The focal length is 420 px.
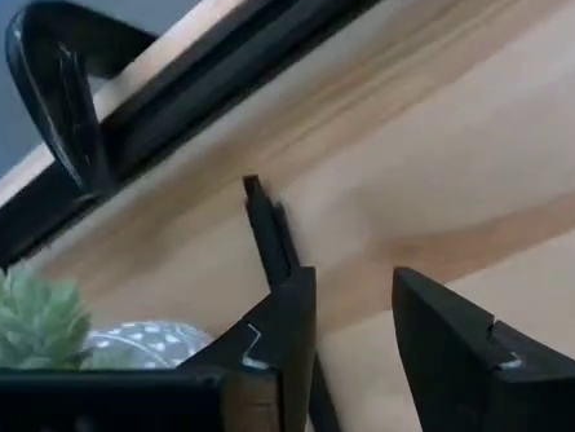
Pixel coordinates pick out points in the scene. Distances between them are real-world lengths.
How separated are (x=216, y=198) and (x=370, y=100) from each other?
76 millimetres

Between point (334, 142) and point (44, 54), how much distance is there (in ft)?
0.368

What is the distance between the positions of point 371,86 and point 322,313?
0.087 metres

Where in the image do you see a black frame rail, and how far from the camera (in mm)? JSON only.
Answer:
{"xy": [230, 57], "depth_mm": 161}

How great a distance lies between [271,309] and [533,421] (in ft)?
0.152

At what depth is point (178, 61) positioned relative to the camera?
6.51 inches

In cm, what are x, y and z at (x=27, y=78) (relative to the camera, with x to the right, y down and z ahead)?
(-9.3, -5.0, 15.8)

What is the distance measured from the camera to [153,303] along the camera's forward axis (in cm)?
19.9

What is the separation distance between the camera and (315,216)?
161 millimetres

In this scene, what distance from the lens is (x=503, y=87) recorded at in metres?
0.130

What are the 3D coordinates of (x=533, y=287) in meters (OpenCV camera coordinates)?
(0.079, 0.023, 0.128)

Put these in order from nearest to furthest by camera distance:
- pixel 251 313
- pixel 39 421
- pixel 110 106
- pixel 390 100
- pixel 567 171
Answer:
pixel 39 421
pixel 251 313
pixel 567 171
pixel 390 100
pixel 110 106

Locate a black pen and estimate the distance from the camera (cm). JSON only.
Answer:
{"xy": [273, 232], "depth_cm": 16.6}

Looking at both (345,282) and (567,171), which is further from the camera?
(345,282)

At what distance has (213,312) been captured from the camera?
184 mm

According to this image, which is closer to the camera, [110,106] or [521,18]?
[521,18]

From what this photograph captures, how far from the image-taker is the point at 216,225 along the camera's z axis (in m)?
0.182

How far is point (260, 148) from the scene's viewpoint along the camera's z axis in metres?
0.171

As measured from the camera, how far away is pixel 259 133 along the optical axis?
0.559ft
